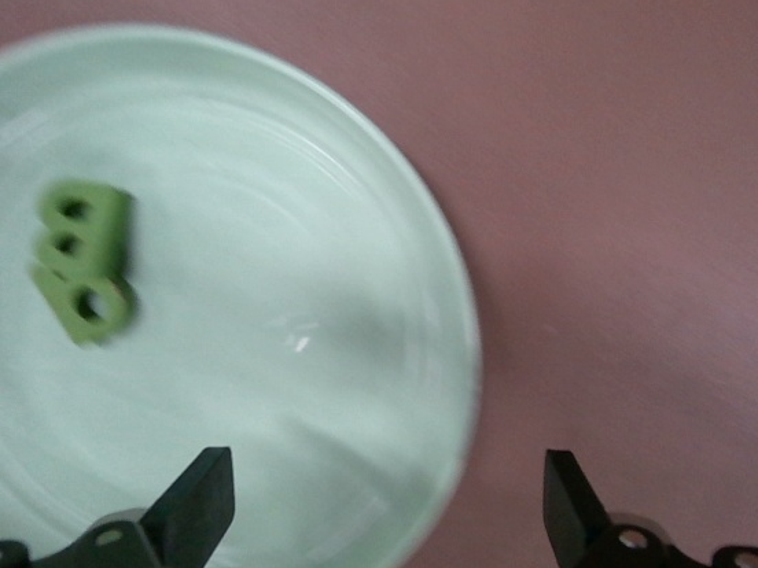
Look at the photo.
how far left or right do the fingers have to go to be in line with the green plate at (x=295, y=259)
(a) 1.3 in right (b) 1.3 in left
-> (b)
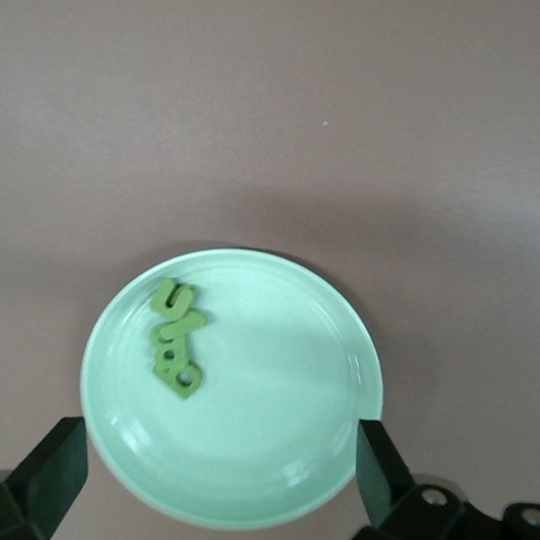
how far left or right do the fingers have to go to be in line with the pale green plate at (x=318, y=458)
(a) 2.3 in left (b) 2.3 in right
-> (b)
